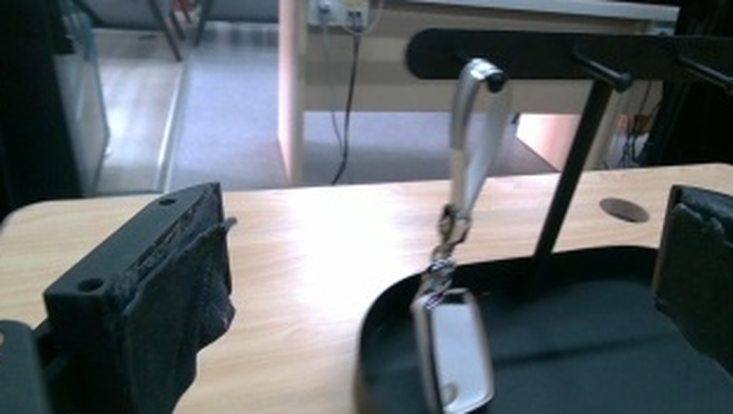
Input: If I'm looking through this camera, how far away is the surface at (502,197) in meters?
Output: 0.51 metres
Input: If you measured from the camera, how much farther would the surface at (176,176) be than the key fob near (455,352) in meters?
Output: 1.55 metres
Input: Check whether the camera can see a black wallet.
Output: no
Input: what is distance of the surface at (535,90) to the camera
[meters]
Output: 1.68 metres
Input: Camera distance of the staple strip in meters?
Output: not in view
